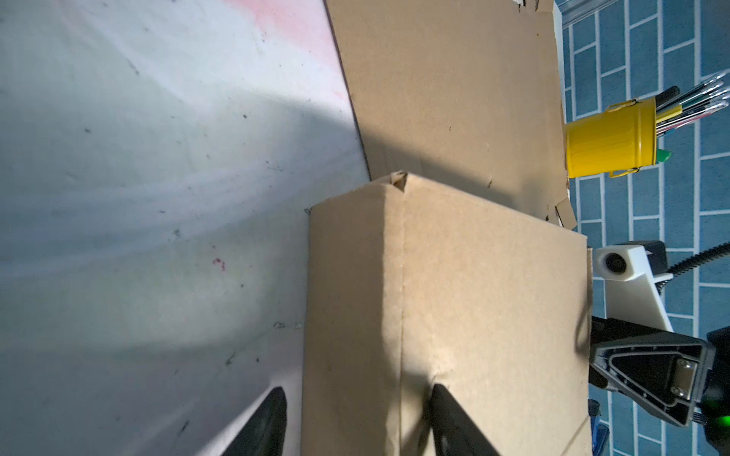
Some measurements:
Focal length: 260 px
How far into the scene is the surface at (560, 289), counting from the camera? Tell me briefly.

19.1 centimeters from the camera.

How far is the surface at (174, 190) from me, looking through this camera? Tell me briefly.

Around 8.5 centimeters.

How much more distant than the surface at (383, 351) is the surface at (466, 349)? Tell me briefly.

About 2.6 centimeters.

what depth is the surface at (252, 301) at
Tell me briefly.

10.1 centimeters from the camera.

